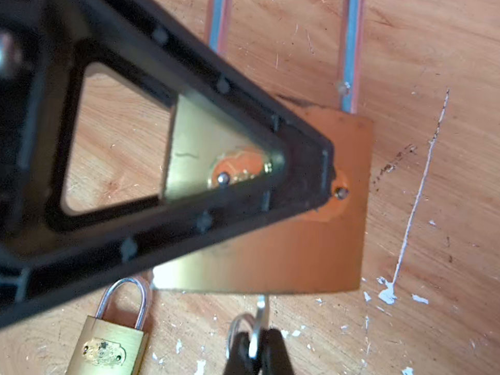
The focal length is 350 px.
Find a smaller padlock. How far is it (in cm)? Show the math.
Location: (106, 361)
Edges: (84, 323), (145, 346)
Size in pixels = √((145 - 84)² + (346 - 323)²) = 65 px
True size ≈ 4.8 cm
Distance = focal length × true size / size in pixels = 350 × 4.8 / 65 = 25.8 cm
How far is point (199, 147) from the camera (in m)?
0.079
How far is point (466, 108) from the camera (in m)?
0.294
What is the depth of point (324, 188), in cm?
8.5
